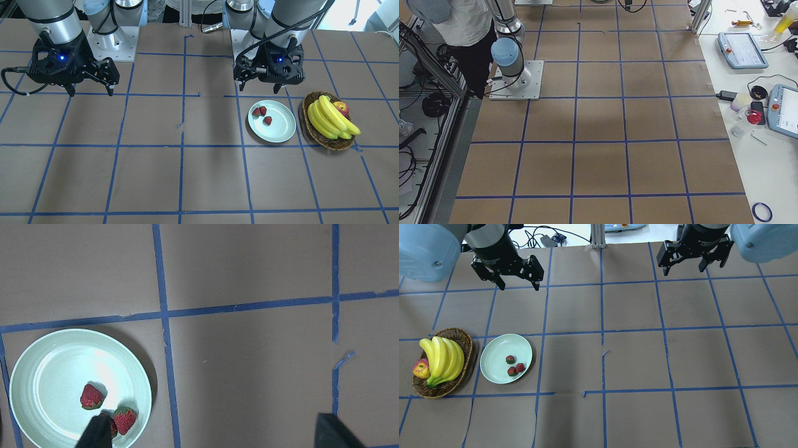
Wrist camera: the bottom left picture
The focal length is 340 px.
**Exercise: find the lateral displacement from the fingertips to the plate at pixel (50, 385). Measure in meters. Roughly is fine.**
Left 0.22 m.

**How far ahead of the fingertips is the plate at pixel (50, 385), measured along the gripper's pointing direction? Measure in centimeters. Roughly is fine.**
31 cm.

